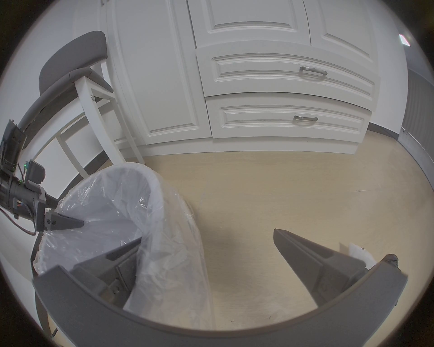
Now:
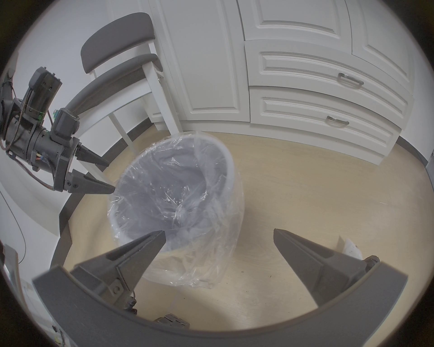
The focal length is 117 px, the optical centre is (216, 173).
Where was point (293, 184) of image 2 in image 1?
[272, 197]
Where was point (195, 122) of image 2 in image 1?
[154, 146]
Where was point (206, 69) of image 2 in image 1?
[158, 85]
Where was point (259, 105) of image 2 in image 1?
[219, 116]
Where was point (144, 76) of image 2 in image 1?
[76, 95]
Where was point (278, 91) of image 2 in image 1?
[237, 98]
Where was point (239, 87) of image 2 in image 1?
[195, 100]
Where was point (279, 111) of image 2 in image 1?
[241, 119]
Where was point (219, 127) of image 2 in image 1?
[181, 147]
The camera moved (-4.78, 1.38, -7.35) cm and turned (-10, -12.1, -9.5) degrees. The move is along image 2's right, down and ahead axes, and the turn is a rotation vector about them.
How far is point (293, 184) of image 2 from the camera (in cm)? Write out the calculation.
In image 1: (272, 197)
Lens distortion: too large to triangulate
Estimated depth ≈ 38.3 cm
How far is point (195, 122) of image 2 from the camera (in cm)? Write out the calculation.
In image 1: (154, 146)
Lens distortion: too large to triangulate
Estimated depth ≈ 70.8 cm
